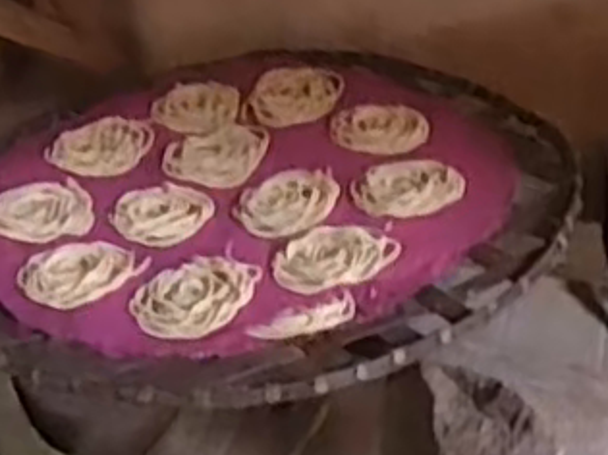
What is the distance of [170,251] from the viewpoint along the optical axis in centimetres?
73.5

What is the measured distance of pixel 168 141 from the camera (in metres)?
0.847

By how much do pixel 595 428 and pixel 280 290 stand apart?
196 mm

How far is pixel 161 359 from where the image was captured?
2.108 ft

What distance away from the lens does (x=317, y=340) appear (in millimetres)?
644

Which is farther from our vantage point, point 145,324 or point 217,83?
point 217,83

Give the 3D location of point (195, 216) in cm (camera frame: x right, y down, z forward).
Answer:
(-7.0, -0.7, 76.4)

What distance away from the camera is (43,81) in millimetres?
1092

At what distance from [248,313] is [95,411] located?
1.933 ft

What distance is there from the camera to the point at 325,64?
3.087 feet

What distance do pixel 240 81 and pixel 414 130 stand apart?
0.514ft

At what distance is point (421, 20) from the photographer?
1.173m

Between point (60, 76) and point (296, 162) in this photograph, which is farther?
point (60, 76)

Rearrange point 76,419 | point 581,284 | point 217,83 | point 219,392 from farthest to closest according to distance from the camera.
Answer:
point 76,419 → point 217,83 → point 581,284 → point 219,392

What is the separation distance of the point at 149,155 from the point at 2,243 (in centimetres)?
14.0

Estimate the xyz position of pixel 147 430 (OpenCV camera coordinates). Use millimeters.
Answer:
(-159, 206, 1227)

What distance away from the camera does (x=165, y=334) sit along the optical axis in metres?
0.661

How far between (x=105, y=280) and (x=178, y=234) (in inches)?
2.65

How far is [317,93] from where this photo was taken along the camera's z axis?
0.891 meters

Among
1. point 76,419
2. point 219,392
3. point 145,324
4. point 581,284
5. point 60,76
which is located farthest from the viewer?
point 76,419

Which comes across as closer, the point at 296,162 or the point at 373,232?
the point at 373,232

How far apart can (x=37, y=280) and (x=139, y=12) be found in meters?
0.600

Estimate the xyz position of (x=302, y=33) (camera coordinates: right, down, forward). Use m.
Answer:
(-0.002, -0.204, 1.230)
